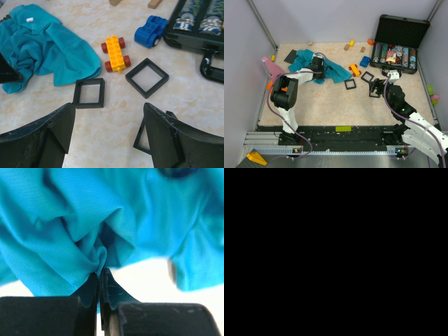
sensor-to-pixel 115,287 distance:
9.7 cm
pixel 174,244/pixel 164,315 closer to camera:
pixel 164,315
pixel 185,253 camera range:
16.3 cm
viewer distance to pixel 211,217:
15.3 cm
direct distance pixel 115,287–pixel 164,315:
6.6 cm
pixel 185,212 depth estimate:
15.2 cm
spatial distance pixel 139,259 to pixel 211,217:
8.1 cm
